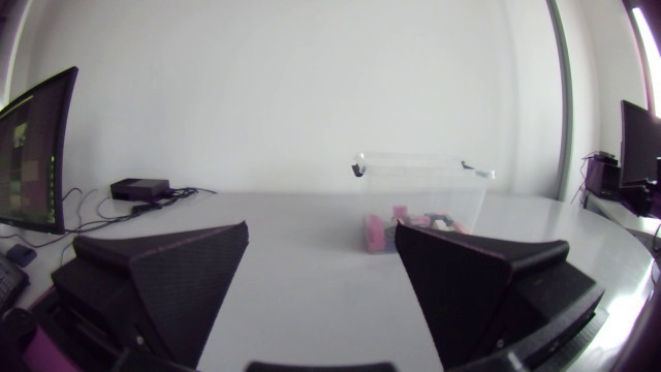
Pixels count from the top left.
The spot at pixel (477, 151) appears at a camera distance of 82cm.
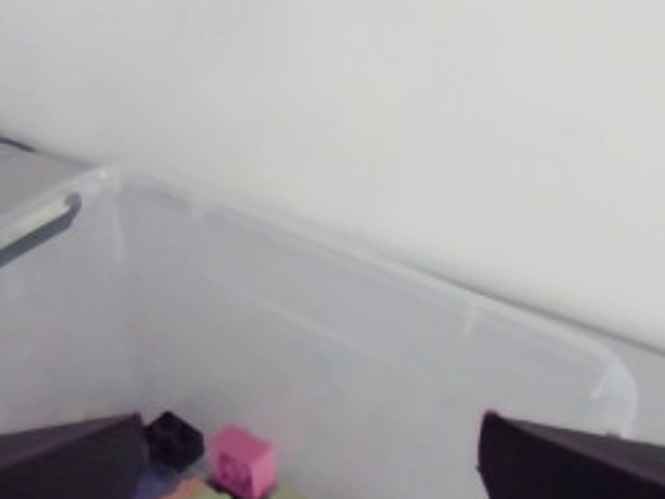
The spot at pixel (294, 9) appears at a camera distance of 50cm.
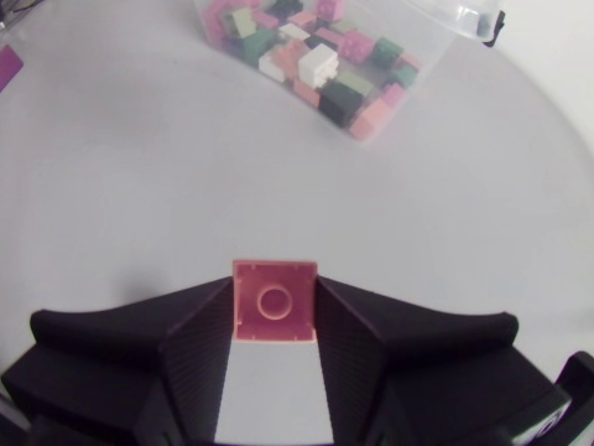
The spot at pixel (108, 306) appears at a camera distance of 19cm.
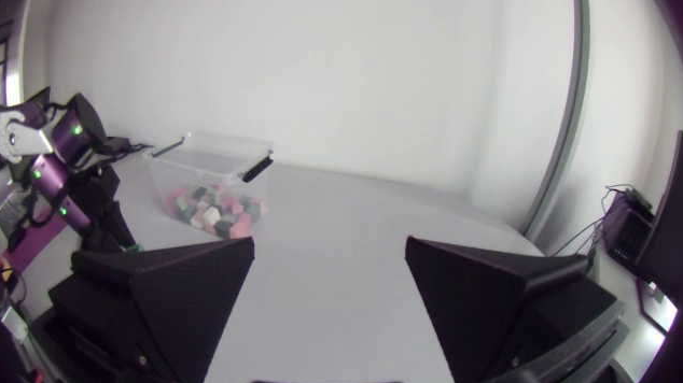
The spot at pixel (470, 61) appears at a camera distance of 60cm.
